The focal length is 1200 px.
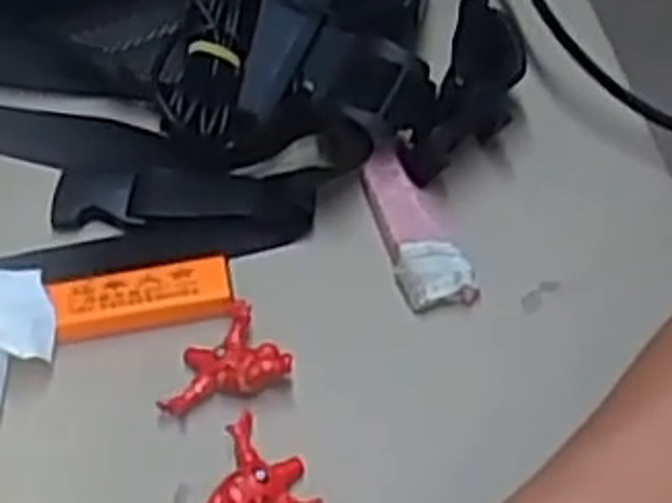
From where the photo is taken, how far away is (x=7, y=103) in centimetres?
53.7

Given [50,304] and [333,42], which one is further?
[333,42]

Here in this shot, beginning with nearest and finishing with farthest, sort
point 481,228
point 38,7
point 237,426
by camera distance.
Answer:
point 237,426, point 481,228, point 38,7

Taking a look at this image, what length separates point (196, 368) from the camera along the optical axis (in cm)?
43.8

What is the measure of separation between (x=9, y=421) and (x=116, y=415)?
3.8 centimetres

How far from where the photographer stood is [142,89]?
0.525 meters

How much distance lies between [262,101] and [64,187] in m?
0.096

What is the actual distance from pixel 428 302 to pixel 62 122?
0.608 ft

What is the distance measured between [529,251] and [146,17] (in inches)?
9.07

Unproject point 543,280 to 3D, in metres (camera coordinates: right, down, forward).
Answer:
(0.078, 0.011, 0.458)

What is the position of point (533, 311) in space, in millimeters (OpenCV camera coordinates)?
(73, 22, 454)

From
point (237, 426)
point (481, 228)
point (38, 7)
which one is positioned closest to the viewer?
point (237, 426)

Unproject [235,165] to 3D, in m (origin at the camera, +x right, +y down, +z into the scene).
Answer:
(-0.042, -0.036, 0.495)

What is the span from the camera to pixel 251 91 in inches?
19.31

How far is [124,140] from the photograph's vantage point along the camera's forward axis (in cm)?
50.2

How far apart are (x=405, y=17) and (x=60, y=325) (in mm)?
190

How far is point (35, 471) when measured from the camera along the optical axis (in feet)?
1.374

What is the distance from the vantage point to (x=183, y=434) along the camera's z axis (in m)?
0.423

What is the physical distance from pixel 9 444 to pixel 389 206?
0.168 m

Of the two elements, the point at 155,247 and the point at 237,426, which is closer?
the point at 237,426

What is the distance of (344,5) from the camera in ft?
1.630

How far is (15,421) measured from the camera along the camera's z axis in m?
0.430

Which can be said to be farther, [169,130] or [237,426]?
[169,130]
